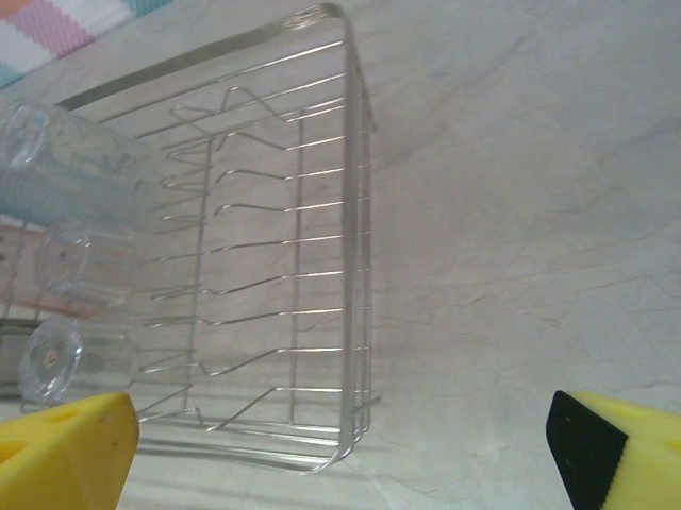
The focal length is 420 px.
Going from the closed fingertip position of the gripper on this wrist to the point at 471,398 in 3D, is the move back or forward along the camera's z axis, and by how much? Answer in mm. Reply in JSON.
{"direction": "forward", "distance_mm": 199}

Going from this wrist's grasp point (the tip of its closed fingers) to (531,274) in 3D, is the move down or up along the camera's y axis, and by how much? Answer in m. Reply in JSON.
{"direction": "up", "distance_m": 0.022}

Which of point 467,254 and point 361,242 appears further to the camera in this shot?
point 361,242

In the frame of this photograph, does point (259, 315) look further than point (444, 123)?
Yes

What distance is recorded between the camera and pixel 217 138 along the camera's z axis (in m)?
0.461

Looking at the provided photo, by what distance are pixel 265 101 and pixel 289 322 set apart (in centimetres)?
23.9

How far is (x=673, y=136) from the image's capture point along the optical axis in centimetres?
27.9

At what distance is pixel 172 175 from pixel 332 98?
0.206 m

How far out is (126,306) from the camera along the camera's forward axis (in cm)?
46.0

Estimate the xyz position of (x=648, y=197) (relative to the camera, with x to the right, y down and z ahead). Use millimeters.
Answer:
(209, -40, 276)

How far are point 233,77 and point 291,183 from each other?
0.537ft

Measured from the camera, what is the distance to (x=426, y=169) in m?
0.349

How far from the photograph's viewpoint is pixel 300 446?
338 millimetres

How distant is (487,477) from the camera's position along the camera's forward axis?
0.277 m

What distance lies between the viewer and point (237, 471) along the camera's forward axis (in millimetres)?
356

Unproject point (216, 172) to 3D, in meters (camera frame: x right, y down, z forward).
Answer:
(-0.128, -0.090, 0.449)

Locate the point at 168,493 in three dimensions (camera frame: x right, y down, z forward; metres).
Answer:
(-0.153, 0.217, 0.379)

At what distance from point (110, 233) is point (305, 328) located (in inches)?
7.62

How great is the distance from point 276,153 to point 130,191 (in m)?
0.155

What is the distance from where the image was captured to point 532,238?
301 mm

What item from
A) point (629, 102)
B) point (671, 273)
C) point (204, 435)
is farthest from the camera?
point (204, 435)

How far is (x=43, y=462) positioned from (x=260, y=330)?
31.6 cm

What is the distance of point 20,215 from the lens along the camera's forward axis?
1.257 feet

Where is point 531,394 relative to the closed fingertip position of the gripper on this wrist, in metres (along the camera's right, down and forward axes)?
(0.130, 0.058, 0.185)

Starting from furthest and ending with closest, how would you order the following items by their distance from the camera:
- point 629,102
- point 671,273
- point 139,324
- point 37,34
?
point 37,34, point 139,324, point 629,102, point 671,273

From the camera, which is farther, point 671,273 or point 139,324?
point 139,324

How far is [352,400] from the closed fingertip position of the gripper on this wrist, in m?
0.144
